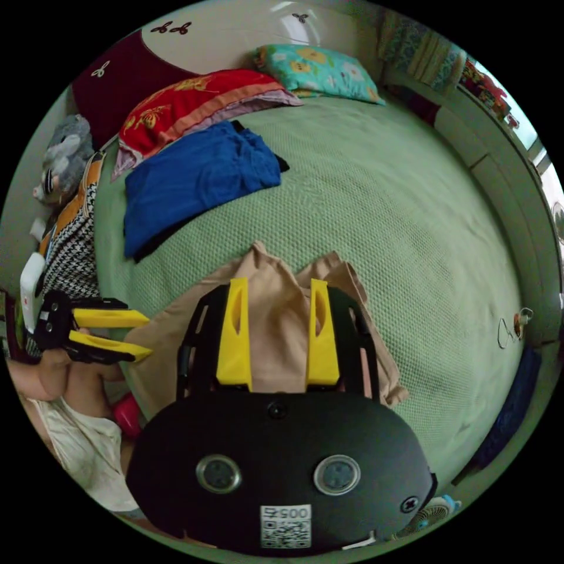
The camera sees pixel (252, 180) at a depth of 244 millimeters.
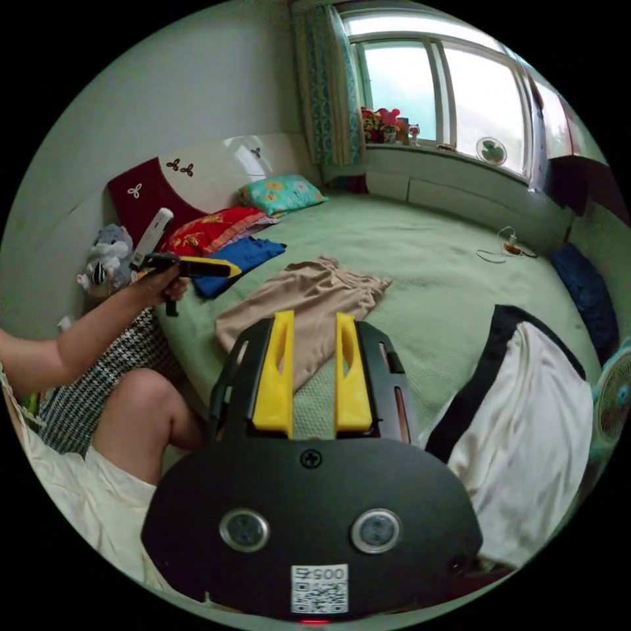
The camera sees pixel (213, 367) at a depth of 368 millimeters.
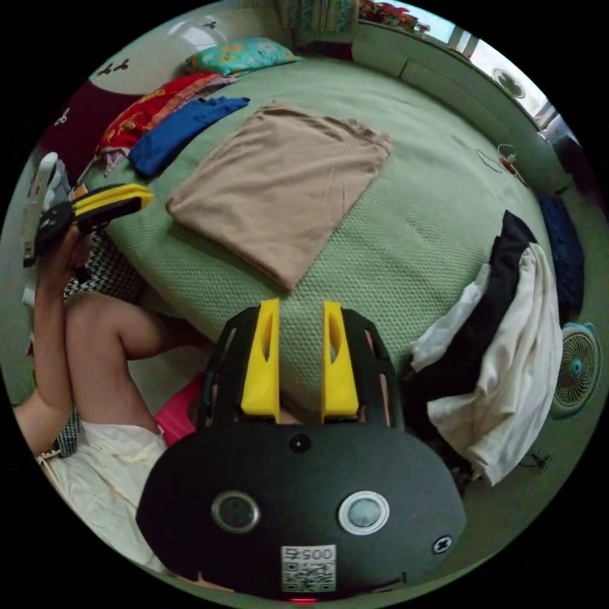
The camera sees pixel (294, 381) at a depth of 231 millimeters.
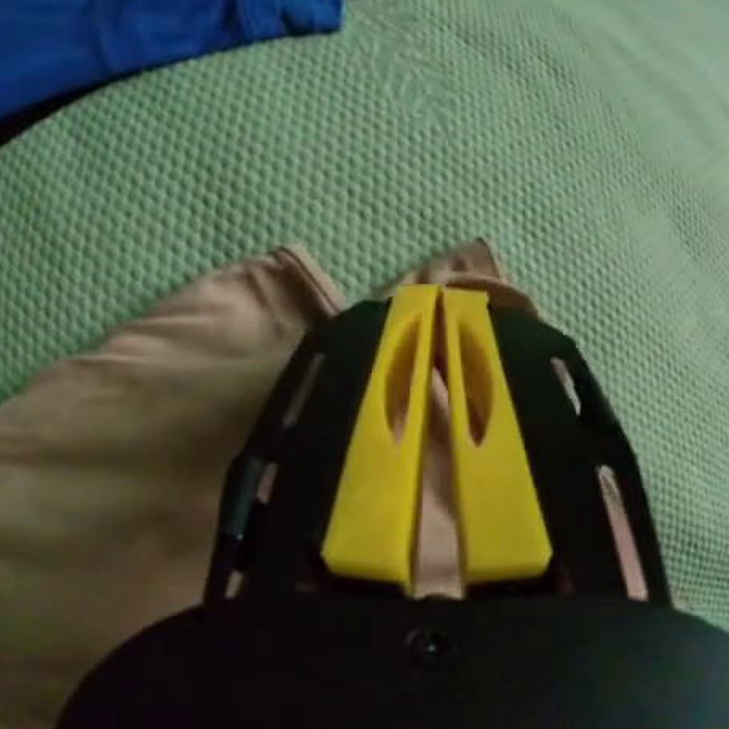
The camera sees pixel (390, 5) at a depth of 232 millimeters.
